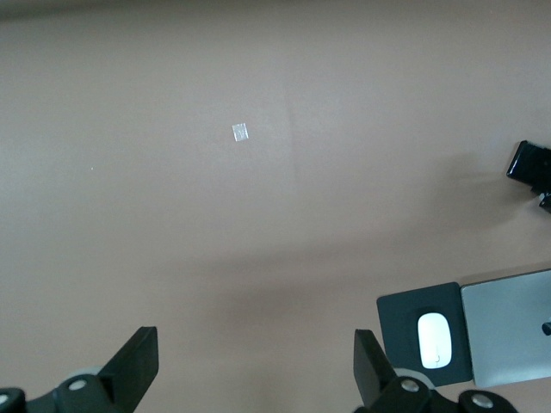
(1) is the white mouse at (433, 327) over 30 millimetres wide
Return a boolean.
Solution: True
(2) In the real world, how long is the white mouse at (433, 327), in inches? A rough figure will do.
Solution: Approximately 4 inches.
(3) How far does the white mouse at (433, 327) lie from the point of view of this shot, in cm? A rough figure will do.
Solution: Approximately 64 centimetres.
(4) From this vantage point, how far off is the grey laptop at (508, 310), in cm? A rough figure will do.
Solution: Approximately 64 centimetres.
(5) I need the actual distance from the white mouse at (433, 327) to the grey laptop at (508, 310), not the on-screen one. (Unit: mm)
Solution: Approximately 149 millimetres.
